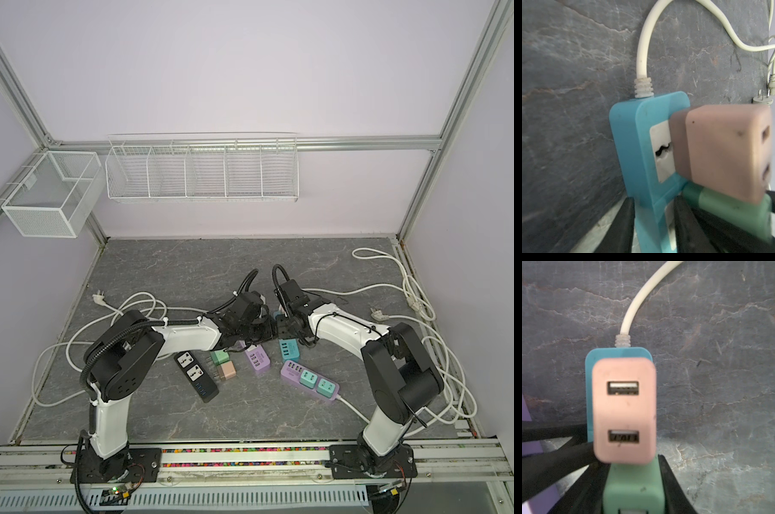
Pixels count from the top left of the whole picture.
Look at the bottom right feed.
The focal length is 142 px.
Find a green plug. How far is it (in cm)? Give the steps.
Location: (632, 486)
Edge pixels: (605, 484), (663, 484)
Size in the image = 663 − 605 = 58 px
Actual size ≈ 2.5 cm
Distance from the camera = focal length × actual size / size in the image = 142 × 2.5 / 58 = 6.1 cm
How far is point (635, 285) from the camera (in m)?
0.126
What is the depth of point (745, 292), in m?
0.119
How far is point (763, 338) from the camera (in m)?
0.120
